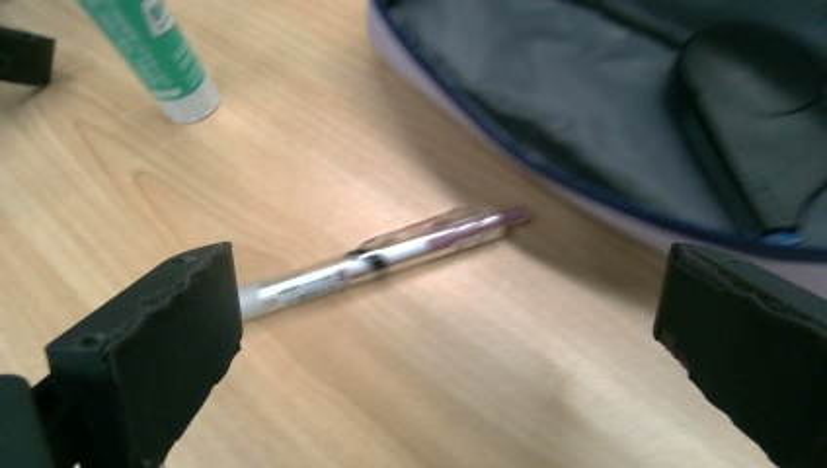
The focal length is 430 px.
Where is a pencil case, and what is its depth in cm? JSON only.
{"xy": [668, 125], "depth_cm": 16.7}
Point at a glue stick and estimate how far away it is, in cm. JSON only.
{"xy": [135, 22], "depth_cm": 15.1}
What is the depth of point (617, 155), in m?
0.158
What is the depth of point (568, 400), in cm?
13.0
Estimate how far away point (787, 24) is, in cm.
16.1
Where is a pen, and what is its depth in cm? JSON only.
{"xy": [463, 229], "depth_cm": 15.0}
